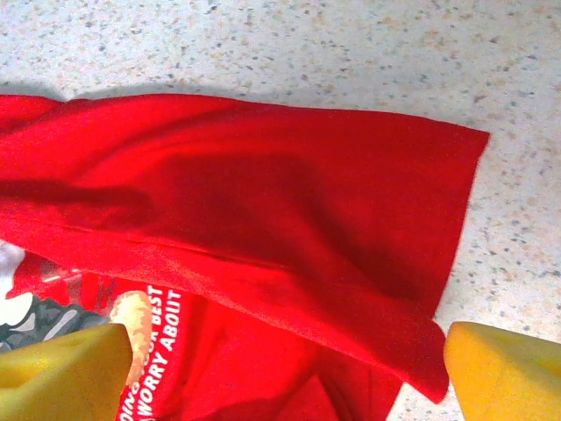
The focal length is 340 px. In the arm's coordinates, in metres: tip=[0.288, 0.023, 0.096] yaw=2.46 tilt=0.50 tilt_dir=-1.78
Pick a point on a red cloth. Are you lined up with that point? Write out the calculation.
Red cloth: at (310, 223)
Spot straight below the gripper: (314, 298)
Error right in the picture ≈ -0.004 m
Error up in the picture ≈ 0.029 m
Picture right, in the arm's axes = (cos(yaw), sin(yaw)) = (cos(2.46), sin(2.46)) = (-0.777, 0.630)
Picture up, in the arm's axes = (-sin(yaw), cos(yaw)) = (-0.630, -0.777)
Move = error right × picture right + error up × picture up = -0.004 × (-0.777, 0.630) + 0.029 × (-0.630, -0.777) = (-0.015, -0.025) m
Target = tip + move = (0.288, 0.023) + (-0.015, -0.025) = (0.273, -0.002) m
Length of the move = √((-0.015)² + (-0.025)²) = 0.029 m
Lined up (within 0.02 m)? 0.029 ≥ 0.02, so no
